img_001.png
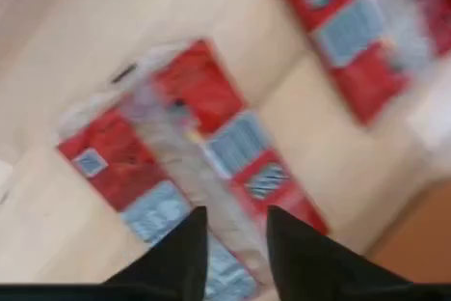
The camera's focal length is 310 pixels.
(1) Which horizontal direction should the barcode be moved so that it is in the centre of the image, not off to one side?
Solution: Left
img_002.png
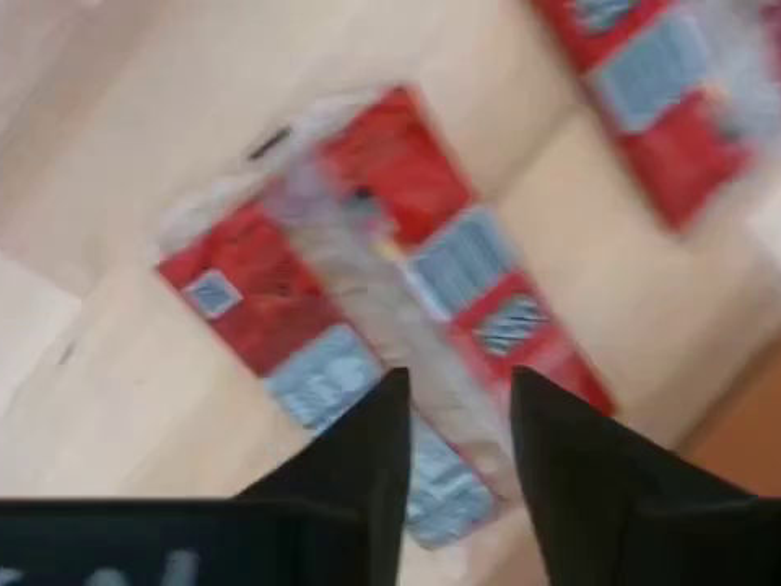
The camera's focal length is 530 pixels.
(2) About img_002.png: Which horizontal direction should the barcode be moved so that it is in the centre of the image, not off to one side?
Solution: Left
